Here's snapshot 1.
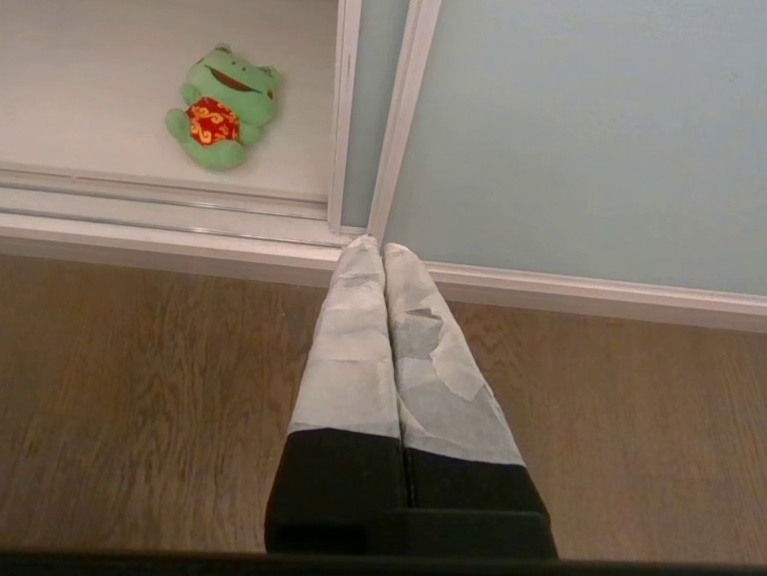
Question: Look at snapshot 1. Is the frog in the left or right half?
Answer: Left

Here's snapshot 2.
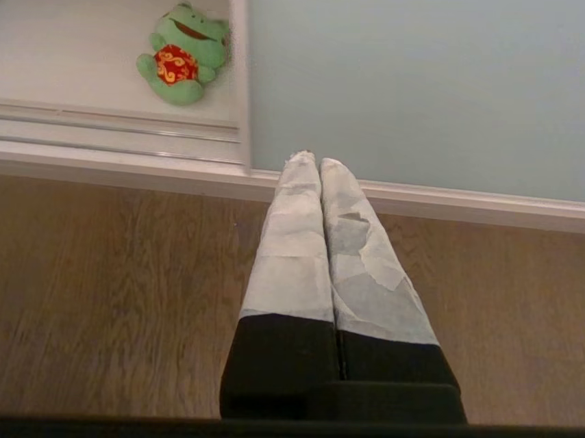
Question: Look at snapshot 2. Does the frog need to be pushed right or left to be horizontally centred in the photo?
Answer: Right

